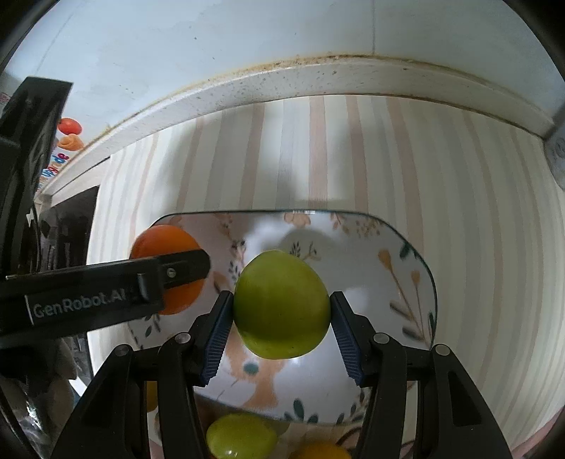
Q: If the orange near (159, 239) slides right in the image, does the sideways gap between it and the green apple near (281, 302) get smaller?
A: yes
Q: If this photo were rotated 90 degrees clockwise, would the orange near (159, 239) be above or below the green apple near (281, 302)?
A: above
